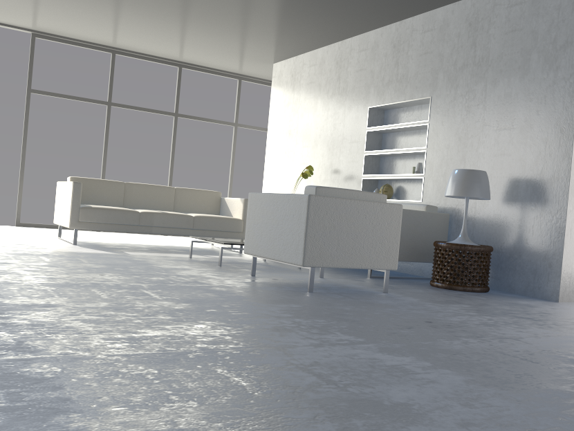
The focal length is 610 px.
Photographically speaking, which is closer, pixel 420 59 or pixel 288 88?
pixel 420 59

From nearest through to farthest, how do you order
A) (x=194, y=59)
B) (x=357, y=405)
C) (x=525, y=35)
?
(x=357, y=405) → (x=525, y=35) → (x=194, y=59)

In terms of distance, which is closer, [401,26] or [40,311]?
[40,311]

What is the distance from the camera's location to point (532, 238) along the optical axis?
15.4 feet

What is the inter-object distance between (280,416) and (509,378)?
3.07 feet

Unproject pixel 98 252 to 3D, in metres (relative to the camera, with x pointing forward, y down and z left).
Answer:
(5.13, 0.31, 1.58)

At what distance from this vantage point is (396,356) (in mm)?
2147

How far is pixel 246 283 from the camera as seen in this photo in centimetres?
391

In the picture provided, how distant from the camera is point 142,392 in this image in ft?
4.88

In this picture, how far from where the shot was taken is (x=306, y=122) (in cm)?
759

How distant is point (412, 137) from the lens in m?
6.23

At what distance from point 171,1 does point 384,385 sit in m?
5.36

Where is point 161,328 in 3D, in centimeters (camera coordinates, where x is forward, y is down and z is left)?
(227, 42, 47)

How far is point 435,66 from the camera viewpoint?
5723 mm

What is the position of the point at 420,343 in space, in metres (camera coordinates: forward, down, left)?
(2.43, 0.51, -0.53)

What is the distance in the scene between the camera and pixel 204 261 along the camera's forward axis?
17.0 feet

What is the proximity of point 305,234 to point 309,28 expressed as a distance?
3.69m

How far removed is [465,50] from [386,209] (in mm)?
2205

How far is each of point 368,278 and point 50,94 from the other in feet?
17.0

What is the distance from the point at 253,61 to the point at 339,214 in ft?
16.8

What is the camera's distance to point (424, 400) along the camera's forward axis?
163cm

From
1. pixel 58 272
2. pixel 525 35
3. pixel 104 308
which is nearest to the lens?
pixel 104 308

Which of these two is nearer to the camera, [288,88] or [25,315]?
[25,315]
